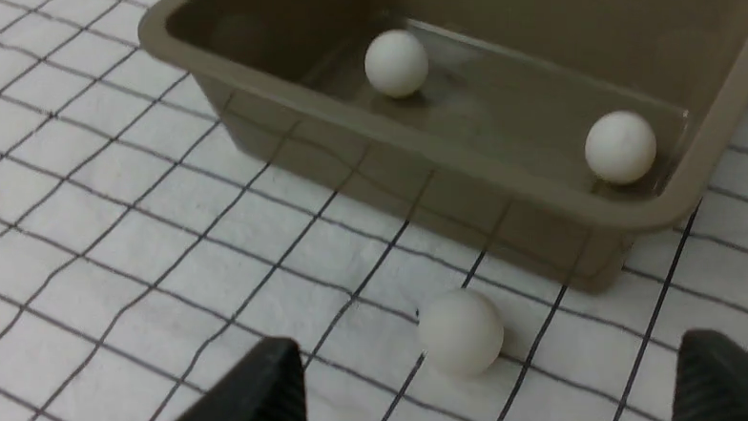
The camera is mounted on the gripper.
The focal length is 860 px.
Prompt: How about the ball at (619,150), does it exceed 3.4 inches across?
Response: no

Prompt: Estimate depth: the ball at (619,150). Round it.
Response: 48 centimetres

